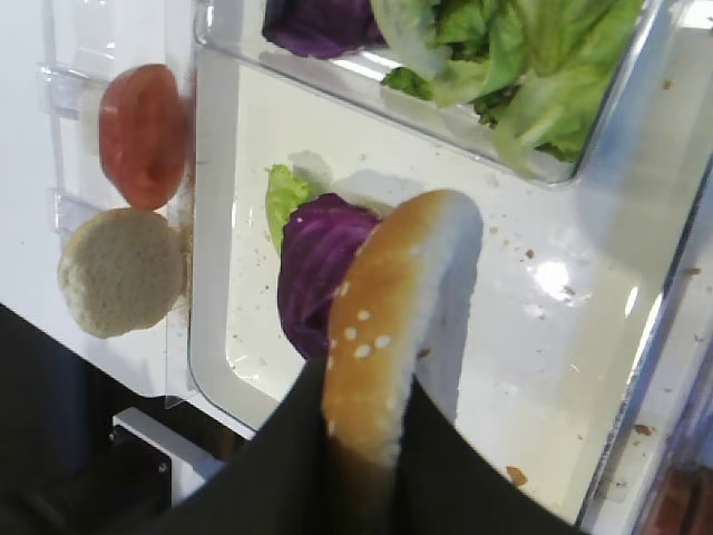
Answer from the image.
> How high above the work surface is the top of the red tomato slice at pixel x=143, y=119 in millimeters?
Its top is 67 millimeters up.
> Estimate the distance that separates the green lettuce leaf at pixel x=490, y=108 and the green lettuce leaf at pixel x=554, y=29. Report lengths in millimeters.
They're about 43 millimeters apart.
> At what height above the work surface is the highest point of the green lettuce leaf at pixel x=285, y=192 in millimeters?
Its top is 30 millimeters up.
